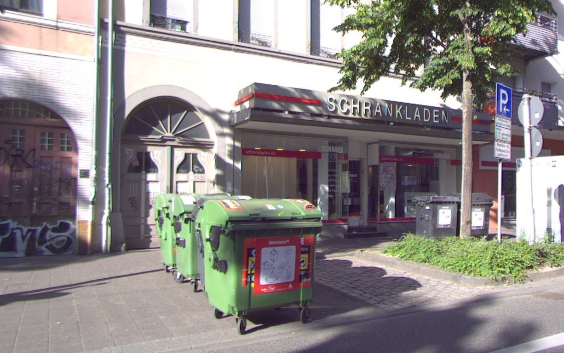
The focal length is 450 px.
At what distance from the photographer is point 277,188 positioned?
51.7ft

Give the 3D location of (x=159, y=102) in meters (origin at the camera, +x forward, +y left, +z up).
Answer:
(14.59, 3.80, 2.22)

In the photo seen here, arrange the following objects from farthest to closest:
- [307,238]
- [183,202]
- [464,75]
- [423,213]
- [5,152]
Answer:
[423,213], [5,152], [464,75], [183,202], [307,238]

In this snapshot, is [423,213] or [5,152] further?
[423,213]

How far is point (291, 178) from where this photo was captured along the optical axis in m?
16.0

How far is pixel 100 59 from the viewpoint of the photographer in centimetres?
1137

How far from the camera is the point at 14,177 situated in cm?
1077

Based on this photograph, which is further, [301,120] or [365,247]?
[301,120]

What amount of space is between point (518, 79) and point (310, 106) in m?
10.9

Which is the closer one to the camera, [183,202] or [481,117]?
[183,202]

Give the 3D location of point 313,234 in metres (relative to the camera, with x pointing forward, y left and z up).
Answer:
(5.50, -0.39, -0.67)

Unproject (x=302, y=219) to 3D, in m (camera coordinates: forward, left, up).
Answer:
(5.37, -0.24, -0.49)

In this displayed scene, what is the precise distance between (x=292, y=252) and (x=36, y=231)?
807cm

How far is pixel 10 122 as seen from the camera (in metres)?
10.8

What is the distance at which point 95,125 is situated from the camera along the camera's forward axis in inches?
443

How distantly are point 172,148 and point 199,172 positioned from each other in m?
0.94

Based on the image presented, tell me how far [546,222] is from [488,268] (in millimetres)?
5151

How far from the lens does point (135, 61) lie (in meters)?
11.7

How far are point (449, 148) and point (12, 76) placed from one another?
1373cm

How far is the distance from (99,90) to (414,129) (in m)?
8.75

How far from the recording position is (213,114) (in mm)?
12554

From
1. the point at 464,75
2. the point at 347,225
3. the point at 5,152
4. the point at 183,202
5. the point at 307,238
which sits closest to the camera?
the point at 307,238

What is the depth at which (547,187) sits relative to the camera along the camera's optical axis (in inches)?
453
